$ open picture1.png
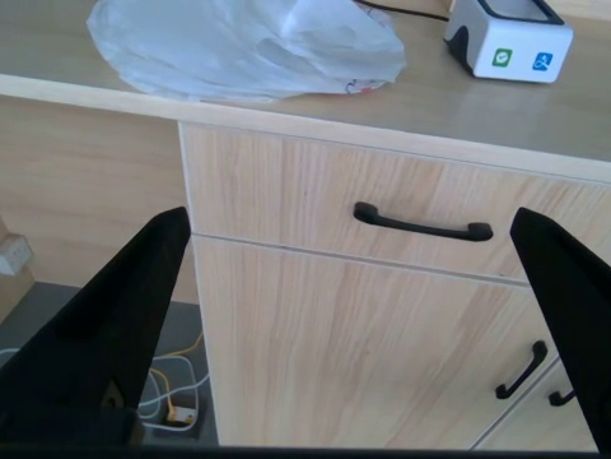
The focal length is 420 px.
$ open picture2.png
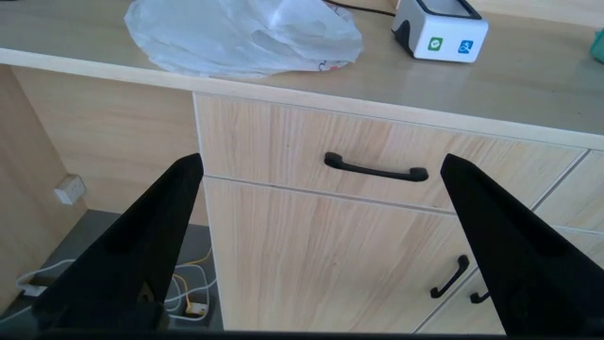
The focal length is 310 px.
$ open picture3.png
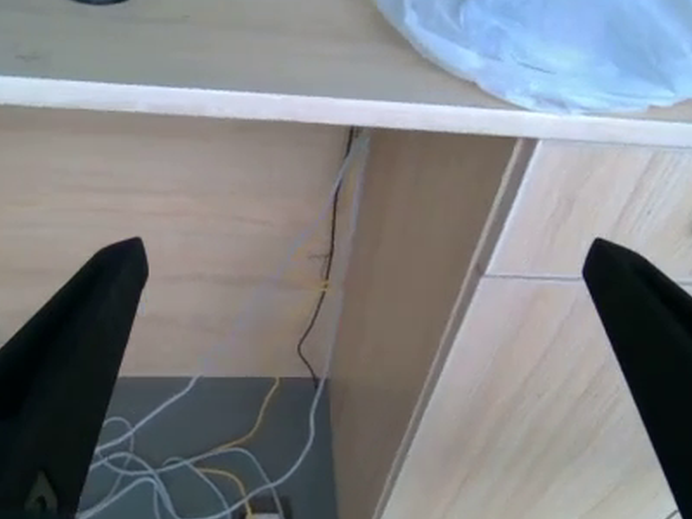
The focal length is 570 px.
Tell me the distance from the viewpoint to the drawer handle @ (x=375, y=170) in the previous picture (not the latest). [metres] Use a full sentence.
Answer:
The drawer handle @ (x=375, y=170) in the previous picture (not the latest) appears at a camera distance of 0.405 m.
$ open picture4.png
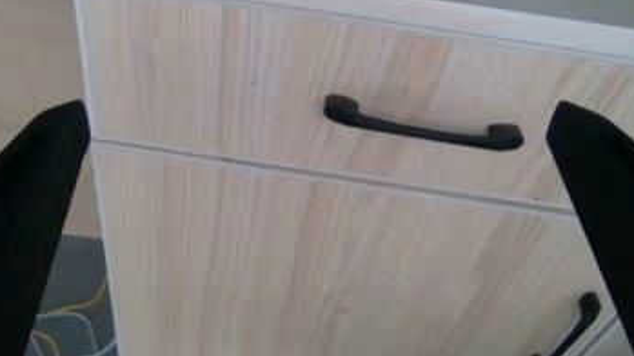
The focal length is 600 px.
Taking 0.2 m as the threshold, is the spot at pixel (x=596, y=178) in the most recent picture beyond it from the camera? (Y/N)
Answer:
N
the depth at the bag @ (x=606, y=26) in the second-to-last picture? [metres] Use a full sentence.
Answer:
The bag @ (x=606, y=26) in the second-to-last picture has a depth from the camera of 0.392 m.
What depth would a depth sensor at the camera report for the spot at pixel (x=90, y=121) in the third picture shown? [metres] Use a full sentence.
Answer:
The spot at pixel (x=90, y=121) in the third picture shown sits 0.922 m from the camera.
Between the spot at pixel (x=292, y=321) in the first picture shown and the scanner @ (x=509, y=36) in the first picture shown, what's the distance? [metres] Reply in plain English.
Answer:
Straight-line distance, the spot at pixel (x=292, y=321) in the first picture shown to the scanner @ (x=509, y=36) in the first picture shown: 0.347 m.
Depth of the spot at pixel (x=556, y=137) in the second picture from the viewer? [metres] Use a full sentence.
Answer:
The distance from the camera to the spot at pixel (x=556, y=137) in the second picture is 0.364 m.
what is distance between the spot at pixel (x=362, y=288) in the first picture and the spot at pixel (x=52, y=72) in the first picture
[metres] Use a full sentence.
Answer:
The distance of the spot at pixel (x=362, y=288) in the first picture from the spot at pixel (x=52, y=72) in the first picture is about 0.332 m.
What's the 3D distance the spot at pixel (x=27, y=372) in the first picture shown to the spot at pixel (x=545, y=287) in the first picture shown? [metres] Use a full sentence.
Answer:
A straight line from the spot at pixel (x=27, y=372) in the first picture shown to the spot at pixel (x=545, y=287) in the first picture shown would be 0.119 m long.
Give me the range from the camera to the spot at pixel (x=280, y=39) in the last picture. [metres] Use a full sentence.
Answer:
The z-distance from the camera to the spot at pixel (x=280, y=39) in the last picture is 0.368 m.
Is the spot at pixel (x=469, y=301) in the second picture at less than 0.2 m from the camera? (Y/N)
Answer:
N
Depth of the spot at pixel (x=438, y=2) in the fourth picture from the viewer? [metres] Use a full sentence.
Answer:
In camera coordinates, the spot at pixel (x=438, y=2) in the fourth picture has a depth of 0.339 m.
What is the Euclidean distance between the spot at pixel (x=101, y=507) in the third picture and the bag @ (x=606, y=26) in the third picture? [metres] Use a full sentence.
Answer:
The spot at pixel (x=101, y=507) in the third picture and the bag @ (x=606, y=26) in the third picture sit about 1.225 m from each other.
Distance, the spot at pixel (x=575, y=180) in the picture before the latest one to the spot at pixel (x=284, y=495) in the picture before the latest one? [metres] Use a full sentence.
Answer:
In the real scene, the spot at pixel (x=575, y=180) in the picture before the latest one and the spot at pixel (x=284, y=495) in the picture before the latest one are separated by 0.992 m, point to point.
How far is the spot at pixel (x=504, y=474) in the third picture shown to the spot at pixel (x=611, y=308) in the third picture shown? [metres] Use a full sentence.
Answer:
The estimated distance from the spot at pixel (x=611, y=308) in the third picture shown to the spot at pixel (x=504, y=474) in the third picture shown is 0.741 m.
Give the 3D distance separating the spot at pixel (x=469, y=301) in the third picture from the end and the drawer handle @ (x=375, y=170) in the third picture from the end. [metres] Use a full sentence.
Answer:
The distance separating the spot at pixel (x=469, y=301) in the third picture from the end and the drawer handle @ (x=375, y=170) in the third picture from the end is roughly 0.382 m.
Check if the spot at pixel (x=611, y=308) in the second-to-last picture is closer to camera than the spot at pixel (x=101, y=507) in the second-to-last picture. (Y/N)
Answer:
Y
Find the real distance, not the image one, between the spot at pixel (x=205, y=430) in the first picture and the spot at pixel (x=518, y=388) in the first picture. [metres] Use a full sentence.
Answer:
The real-world distance between the spot at pixel (x=205, y=430) in the first picture and the spot at pixel (x=518, y=388) in the first picture is approximately 0.922 m.
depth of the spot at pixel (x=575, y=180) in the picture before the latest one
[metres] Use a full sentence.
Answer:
The spot at pixel (x=575, y=180) in the picture before the latest one sits 0.463 m from the camera.
